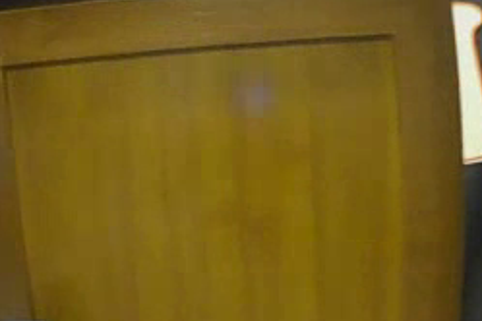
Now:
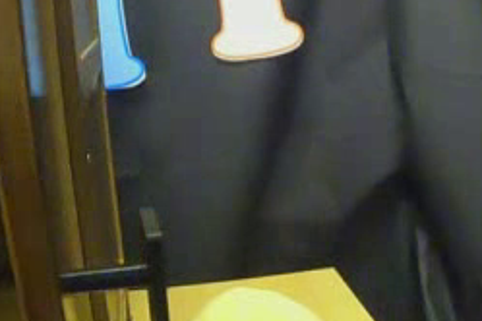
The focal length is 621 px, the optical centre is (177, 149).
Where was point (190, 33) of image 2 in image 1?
hidden
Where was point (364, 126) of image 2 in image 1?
out of view
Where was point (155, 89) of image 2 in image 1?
hidden
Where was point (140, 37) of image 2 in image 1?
hidden
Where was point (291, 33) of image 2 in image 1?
out of view
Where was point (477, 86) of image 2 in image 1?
out of view
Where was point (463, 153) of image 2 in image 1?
out of view
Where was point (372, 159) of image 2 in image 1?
out of view
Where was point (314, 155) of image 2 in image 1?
out of view
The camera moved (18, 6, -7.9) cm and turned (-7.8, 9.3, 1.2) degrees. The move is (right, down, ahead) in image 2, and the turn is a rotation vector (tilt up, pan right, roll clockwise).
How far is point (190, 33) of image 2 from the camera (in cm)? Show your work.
Same point in image 1: hidden, so can't triangulate
Estimated depth ≈ 111.9 cm
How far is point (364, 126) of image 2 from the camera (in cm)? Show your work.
Same point in image 1: out of view, so can't triangulate
Estimated depth ≈ 116.0 cm
